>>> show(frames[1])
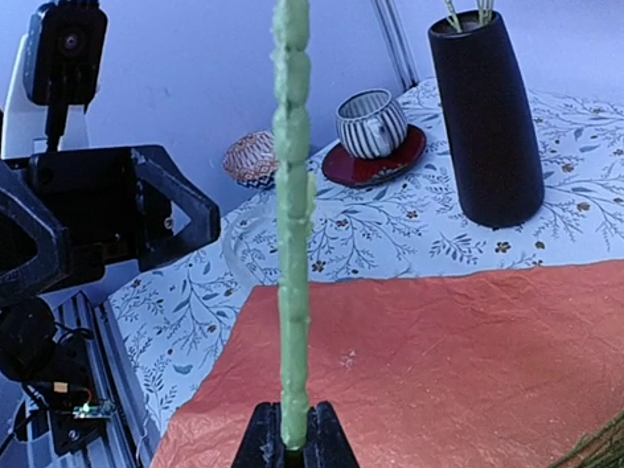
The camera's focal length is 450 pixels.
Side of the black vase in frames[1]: right.
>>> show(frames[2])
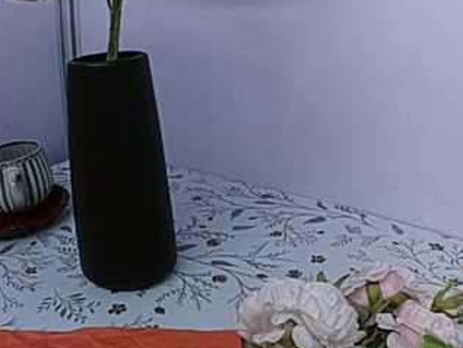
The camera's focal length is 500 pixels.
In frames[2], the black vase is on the left.
